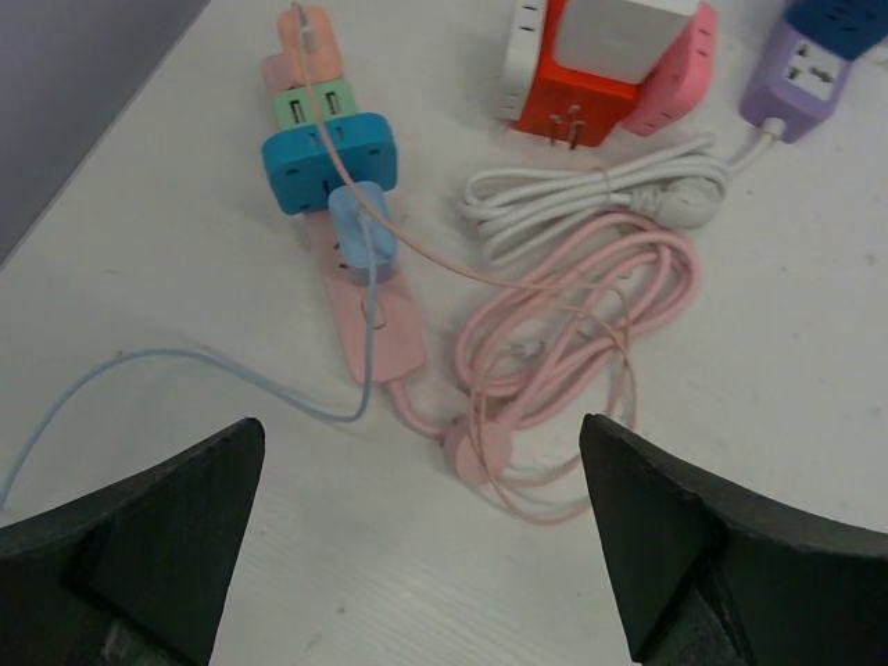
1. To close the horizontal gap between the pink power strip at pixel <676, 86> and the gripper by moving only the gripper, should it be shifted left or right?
right
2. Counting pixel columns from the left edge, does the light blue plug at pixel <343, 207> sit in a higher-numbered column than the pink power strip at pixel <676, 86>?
no
